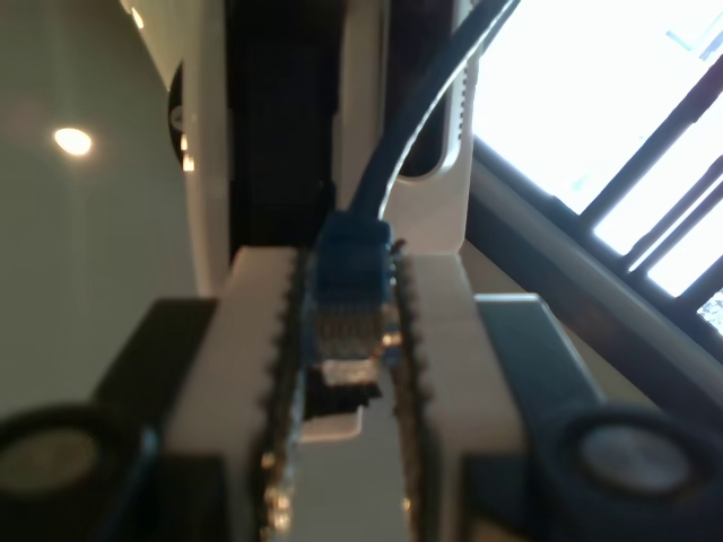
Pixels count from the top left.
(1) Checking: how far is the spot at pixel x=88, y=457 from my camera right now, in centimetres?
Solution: 6.5 cm
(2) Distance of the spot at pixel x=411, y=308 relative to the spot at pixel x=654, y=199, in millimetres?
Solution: 2350 mm
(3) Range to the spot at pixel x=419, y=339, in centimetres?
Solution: 9.0 cm
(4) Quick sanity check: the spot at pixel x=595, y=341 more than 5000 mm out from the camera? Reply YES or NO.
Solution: NO
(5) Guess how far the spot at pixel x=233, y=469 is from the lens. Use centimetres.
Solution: 6.9 cm
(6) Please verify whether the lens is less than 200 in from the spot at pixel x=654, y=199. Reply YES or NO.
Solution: YES
